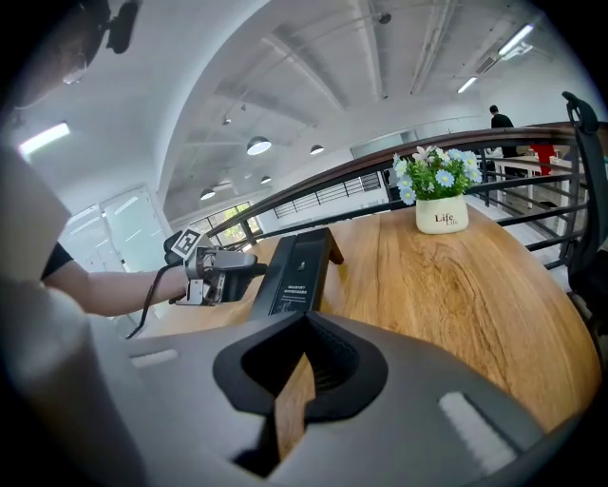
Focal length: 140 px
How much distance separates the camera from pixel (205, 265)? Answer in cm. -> It's roughly 24.4 cm from the lens.
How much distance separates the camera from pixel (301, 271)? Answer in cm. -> It's roughly 22.8 cm from the lens.
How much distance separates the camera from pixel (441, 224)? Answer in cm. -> It's roughly 24.3 cm from the lens.
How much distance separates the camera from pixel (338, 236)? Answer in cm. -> It's roughly 48.1 cm from the lens.
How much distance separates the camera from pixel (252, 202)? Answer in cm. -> It's roughly 538.4 cm from the lens.
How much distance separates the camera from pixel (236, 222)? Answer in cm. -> It's roughly 110.3 cm from the lens.
